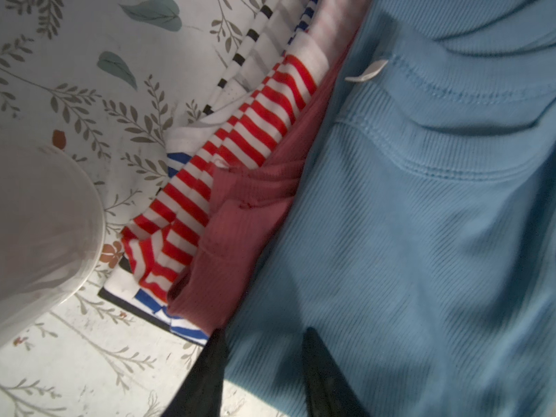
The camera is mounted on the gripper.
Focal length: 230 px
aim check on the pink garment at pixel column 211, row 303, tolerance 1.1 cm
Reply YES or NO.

NO

